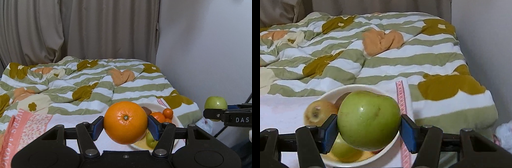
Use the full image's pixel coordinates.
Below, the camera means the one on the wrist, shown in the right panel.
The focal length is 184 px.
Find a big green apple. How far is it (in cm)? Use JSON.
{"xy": [369, 120], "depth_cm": 11.7}
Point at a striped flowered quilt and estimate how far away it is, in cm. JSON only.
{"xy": [340, 56], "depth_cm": 86.1}
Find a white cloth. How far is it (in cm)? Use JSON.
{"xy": [279, 112], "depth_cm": 43.2}
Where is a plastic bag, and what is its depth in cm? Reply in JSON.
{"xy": [511, 137], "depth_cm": 51.1}
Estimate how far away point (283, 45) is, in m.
1.040
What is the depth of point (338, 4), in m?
1.431
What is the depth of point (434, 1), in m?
1.327
